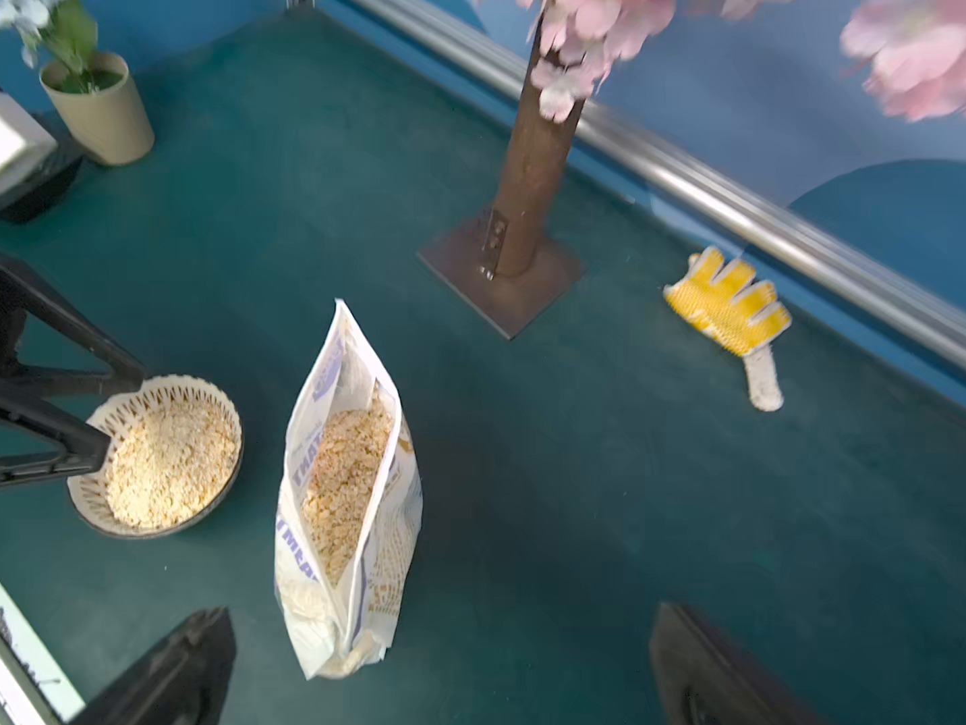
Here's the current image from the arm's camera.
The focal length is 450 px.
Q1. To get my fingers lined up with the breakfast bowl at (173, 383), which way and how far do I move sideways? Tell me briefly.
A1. Measured left/right from the fingertips, the breakfast bowl at (173, 383) sits 207 millimetres left.

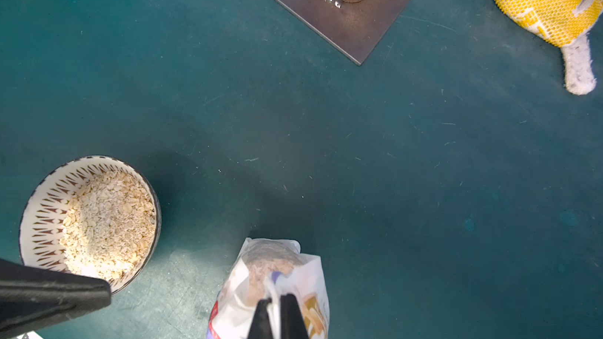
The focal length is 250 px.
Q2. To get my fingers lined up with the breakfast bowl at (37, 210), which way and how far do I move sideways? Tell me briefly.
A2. Measured left/right from the fingertips, the breakfast bowl at (37, 210) sits 202 millimetres left.

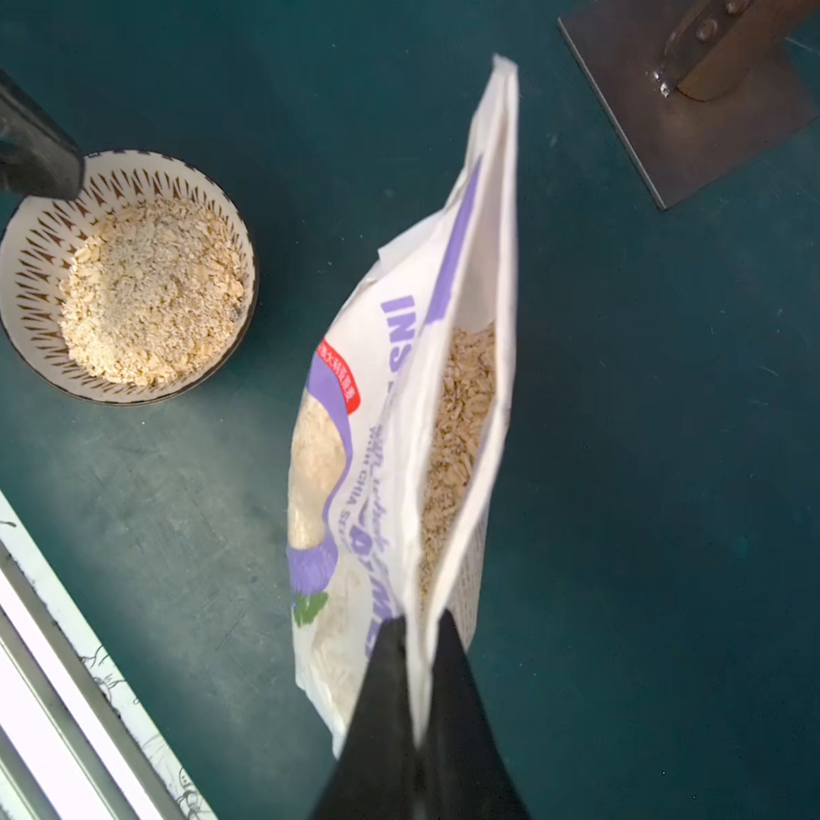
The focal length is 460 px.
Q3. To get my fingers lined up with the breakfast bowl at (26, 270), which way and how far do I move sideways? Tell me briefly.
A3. Measured left/right from the fingertips, the breakfast bowl at (26, 270) sits 172 millimetres left.

